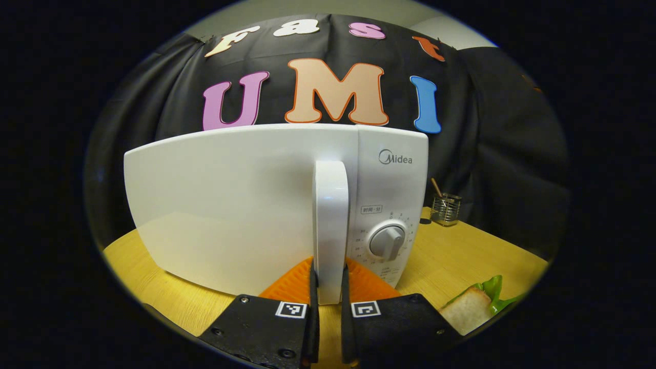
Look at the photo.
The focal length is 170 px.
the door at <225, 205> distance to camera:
114 mm
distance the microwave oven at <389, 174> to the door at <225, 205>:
135 mm
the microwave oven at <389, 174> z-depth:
122 mm
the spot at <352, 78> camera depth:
421 mm
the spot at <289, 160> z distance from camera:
111 mm
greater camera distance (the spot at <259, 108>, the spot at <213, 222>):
the spot at <259, 108>
